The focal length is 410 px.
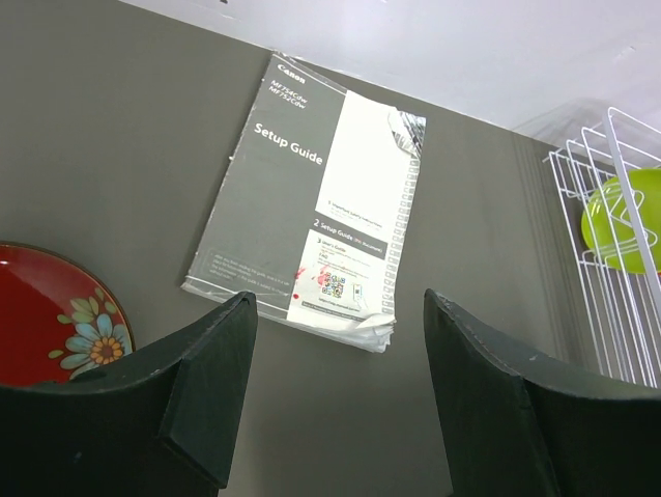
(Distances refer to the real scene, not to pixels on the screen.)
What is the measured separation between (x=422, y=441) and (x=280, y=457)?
142mm

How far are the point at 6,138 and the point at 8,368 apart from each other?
6.12 inches

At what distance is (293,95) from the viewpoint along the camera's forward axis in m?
0.40

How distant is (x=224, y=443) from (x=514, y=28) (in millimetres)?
467

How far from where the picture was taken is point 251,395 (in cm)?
31.1

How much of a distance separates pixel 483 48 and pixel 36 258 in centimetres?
45.4

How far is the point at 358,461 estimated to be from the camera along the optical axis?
339mm

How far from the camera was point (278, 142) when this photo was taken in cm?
37.8

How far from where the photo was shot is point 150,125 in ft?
1.08

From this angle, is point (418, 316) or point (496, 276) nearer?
point (418, 316)

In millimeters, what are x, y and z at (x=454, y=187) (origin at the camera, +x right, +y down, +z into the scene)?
(153, -75, 496)

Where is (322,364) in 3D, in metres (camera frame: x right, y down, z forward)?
(-0.007, 0.099, 0.347)

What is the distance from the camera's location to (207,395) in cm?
9.9

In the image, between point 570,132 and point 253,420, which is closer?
point 253,420

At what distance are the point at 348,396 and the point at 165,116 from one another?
0.933ft

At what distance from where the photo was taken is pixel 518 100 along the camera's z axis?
530mm

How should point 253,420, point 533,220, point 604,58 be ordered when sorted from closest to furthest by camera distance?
point 253,420, point 604,58, point 533,220

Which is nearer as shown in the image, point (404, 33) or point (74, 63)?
point (74, 63)

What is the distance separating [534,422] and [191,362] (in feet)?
0.22

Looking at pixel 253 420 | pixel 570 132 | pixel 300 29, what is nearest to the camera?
pixel 253 420

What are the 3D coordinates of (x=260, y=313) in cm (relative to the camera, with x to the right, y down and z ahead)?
(-5.6, 5.2, 32.5)

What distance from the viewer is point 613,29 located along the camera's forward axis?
425mm

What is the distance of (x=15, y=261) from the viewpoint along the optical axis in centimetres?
25.0
